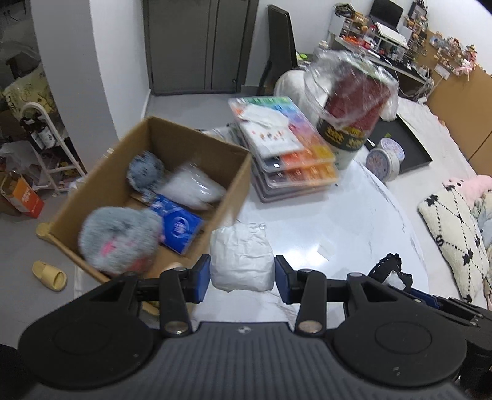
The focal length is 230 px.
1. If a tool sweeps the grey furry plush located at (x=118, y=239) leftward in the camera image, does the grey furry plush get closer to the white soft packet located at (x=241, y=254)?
no
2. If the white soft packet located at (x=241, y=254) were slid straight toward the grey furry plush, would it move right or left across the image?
left
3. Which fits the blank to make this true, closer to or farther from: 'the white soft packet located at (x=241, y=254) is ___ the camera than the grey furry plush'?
closer to
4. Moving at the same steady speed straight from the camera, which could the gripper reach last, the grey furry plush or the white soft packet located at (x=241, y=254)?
the grey furry plush
